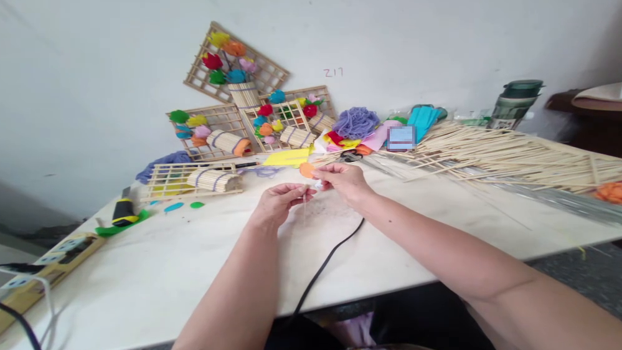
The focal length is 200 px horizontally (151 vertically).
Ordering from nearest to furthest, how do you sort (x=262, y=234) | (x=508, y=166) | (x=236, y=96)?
1. (x=262, y=234)
2. (x=508, y=166)
3. (x=236, y=96)

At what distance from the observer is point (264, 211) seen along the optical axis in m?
0.318

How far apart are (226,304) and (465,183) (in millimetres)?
470

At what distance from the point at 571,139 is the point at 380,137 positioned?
52.97 inches

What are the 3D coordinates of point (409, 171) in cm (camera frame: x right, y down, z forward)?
(24.0, -1.3, 45.2)

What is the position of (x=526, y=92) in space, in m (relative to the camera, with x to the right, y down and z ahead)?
(0.535, -0.272, 0.434)

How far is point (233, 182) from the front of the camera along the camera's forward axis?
54.2cm

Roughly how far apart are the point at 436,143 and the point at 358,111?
0.865 ft

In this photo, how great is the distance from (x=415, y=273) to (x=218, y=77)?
0.747 meters

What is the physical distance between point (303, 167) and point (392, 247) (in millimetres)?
225

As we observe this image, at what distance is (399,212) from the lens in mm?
246

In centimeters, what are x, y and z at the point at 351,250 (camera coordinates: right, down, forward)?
(6.5, 15.9, 29.5)

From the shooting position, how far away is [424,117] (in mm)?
613

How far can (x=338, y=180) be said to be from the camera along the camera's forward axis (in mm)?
297

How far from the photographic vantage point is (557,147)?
41.1 centimetres

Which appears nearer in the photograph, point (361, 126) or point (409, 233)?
point (409, 233)

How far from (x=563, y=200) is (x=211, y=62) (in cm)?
86.2

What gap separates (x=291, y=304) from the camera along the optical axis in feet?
0.794

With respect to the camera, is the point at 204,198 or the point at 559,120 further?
the point at 559,120

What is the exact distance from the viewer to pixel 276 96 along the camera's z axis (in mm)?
616

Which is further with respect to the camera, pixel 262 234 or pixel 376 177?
pixel 376 177

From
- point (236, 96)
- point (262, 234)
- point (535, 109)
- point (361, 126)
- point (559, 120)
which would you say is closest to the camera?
point (262, 234)

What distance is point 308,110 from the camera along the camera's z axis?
0.640m
